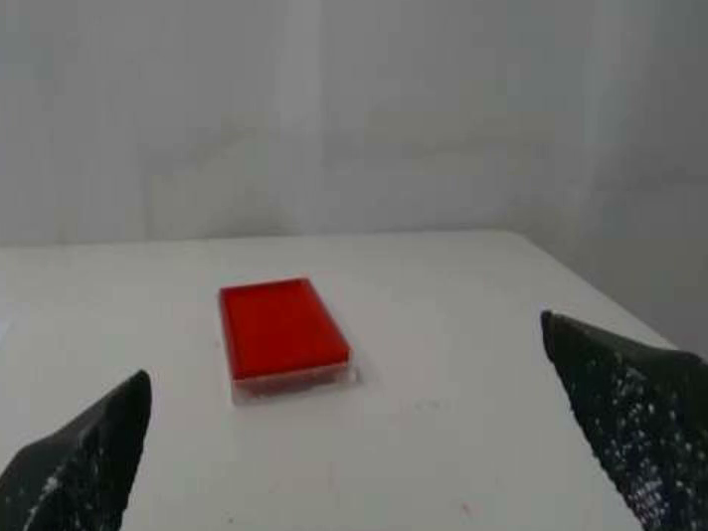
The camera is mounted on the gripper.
Point (80, 368) — depth?
a) 23.8 centimetres
b) 35.0 centimetres
Answer: b)
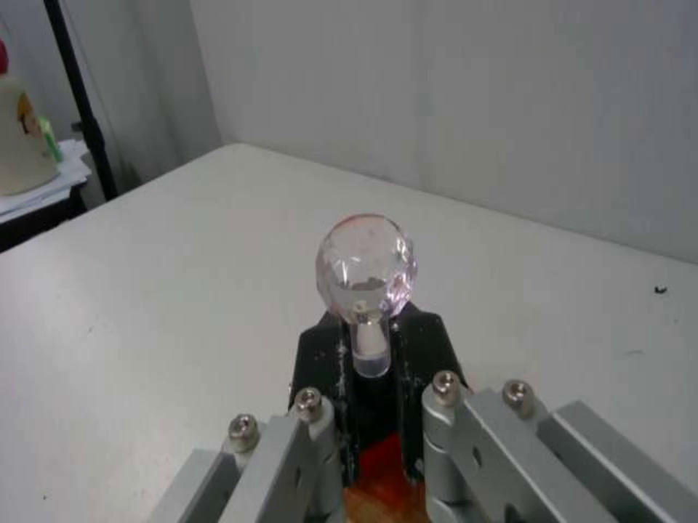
Point (75, 372) — depth?
a) 21.8 centimetres
b) 10.4 centimetres
Answer: a)
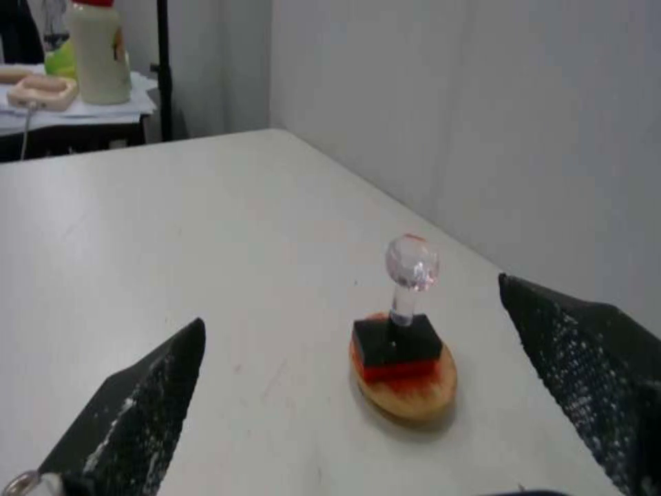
Point (274, 397) — depth?
a) 11.2 centimetres
b) 37.3 centimetres
c) 20.4 centimetres
Answer: c)
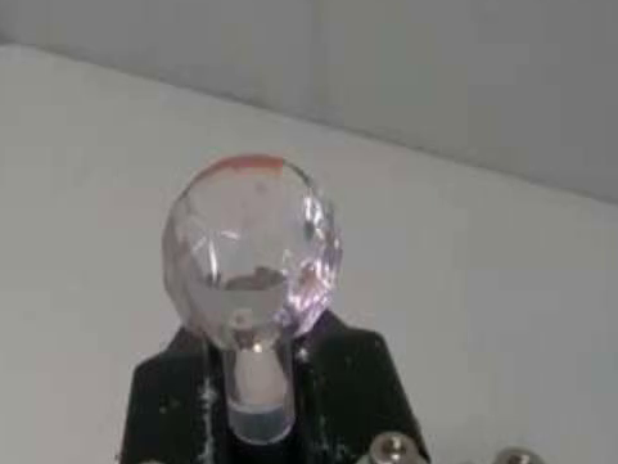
Point (449, 320) — depth?
a) 22.3 centimetres
b) 12.7 centimetres
c) 39.1 centimetres
Answer: a)
